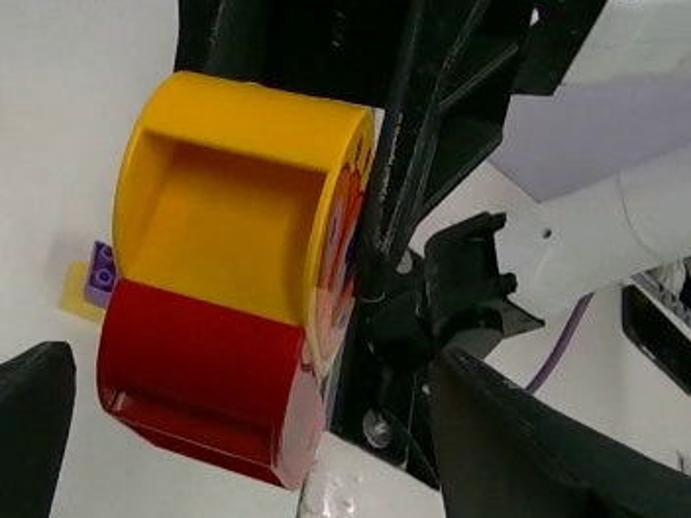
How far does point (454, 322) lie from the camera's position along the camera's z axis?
1.715 feet

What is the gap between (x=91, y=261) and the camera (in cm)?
42.4

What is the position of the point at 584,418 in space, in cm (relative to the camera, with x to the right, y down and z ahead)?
(23.5, 15.9, 78.0)

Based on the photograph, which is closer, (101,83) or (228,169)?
(228,169)

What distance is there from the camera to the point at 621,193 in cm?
47.3

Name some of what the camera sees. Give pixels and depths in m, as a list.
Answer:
- red brick (201,383): 0.114 m

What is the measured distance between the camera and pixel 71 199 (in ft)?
1.558

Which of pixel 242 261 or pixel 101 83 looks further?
pixel 101 83

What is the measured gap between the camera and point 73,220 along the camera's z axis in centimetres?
46.9

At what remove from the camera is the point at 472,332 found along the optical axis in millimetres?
517

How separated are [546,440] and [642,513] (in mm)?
25

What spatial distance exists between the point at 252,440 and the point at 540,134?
0.756 metres

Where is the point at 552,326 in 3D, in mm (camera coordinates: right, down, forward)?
(208, 69, 796)

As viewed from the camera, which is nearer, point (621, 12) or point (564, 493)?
point (564, 493)

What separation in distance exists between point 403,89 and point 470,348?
409mm

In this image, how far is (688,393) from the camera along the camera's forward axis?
3.162ft

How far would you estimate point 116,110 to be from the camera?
0.528 metres

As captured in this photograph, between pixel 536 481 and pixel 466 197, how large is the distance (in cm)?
72.1
